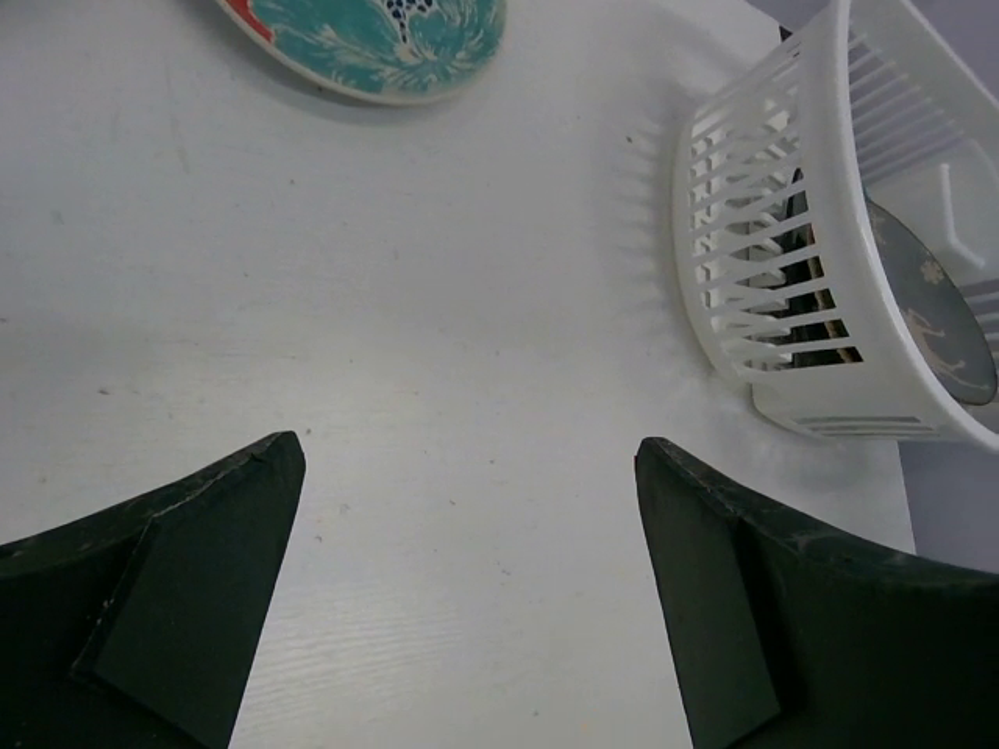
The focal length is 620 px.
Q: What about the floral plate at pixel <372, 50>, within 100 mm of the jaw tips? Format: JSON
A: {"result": false}
